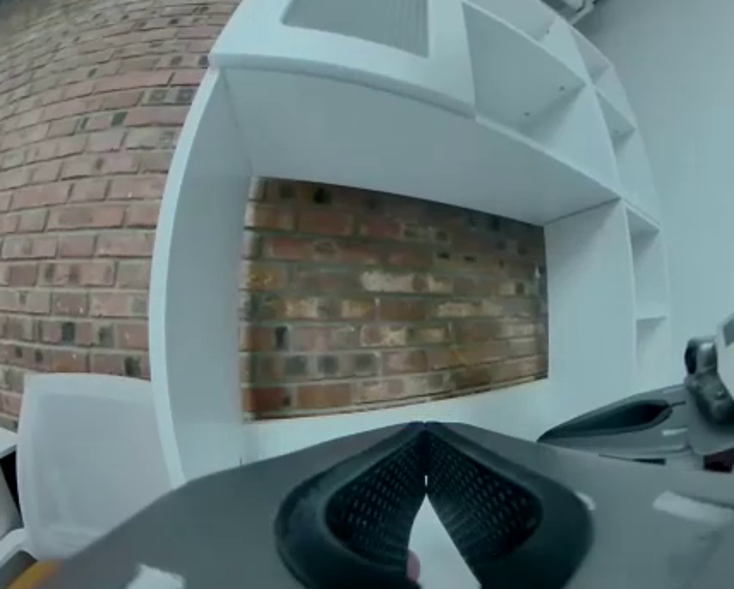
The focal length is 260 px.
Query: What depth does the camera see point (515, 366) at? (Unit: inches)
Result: 24.8 in
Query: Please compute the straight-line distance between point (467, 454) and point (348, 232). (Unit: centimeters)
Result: 52.1 cm
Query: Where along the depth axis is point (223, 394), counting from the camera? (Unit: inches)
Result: 13.2 in
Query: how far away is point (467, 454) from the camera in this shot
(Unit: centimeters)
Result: 6.9 cm
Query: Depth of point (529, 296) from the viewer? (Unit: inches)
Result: 25.8 in
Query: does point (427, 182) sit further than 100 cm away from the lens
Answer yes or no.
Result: no
